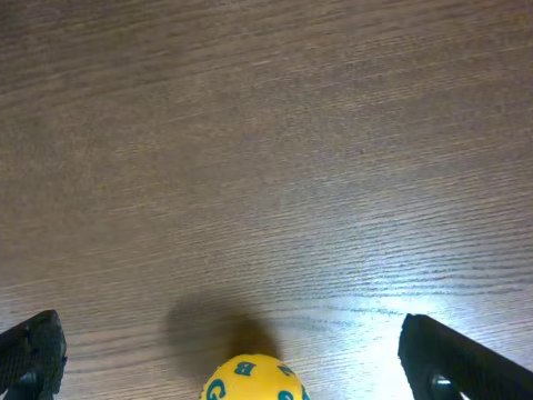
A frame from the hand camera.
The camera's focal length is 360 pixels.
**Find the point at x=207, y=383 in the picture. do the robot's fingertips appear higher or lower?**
higher

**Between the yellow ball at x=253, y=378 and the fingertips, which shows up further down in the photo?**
the yellow ball at x=253, y=378

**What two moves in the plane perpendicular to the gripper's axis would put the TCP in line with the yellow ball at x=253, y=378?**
0.3in to the right / 3.8in down

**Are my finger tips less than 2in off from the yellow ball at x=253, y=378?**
no

